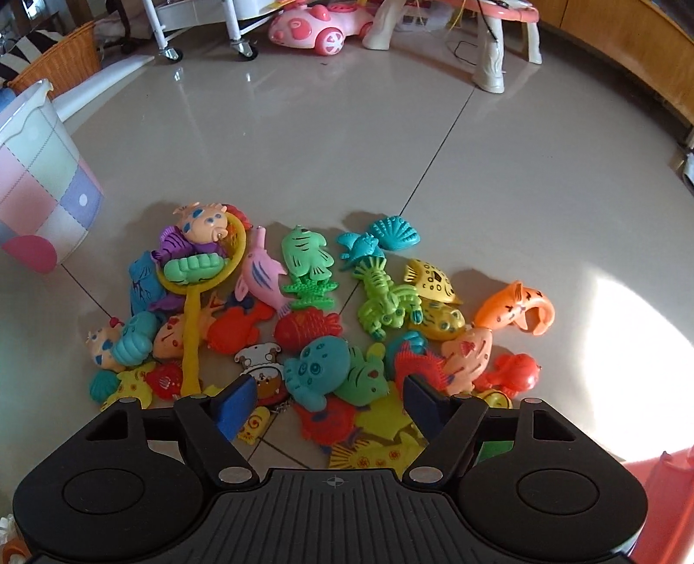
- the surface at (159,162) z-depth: 34.9 cm.
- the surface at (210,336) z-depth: 23.2 cm.
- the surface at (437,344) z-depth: 22.9 cm.
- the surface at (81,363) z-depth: 24.4 cm.
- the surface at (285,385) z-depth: 20.9 cm.
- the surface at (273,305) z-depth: 24.8 cm.
